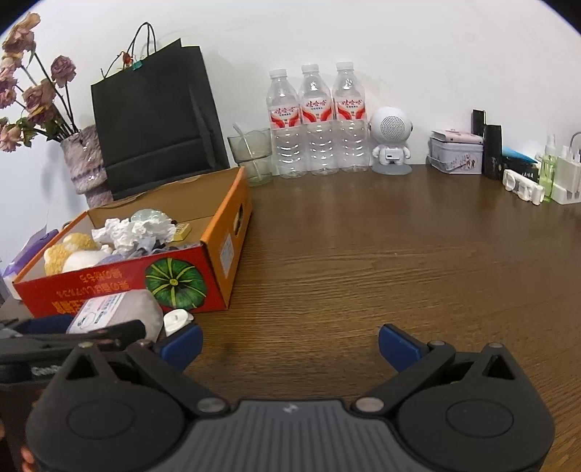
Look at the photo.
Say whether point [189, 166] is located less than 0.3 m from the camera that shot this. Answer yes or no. no
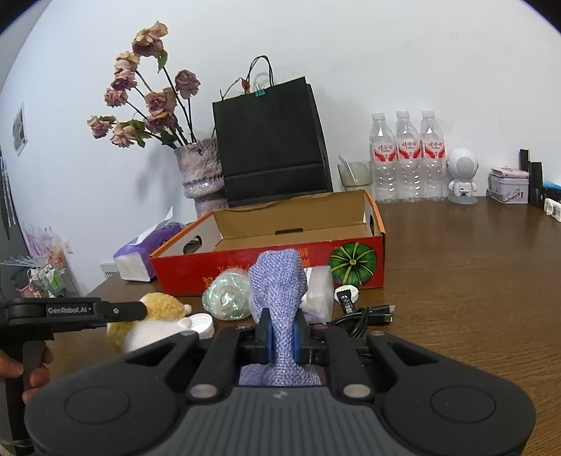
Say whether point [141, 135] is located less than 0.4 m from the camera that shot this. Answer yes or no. no
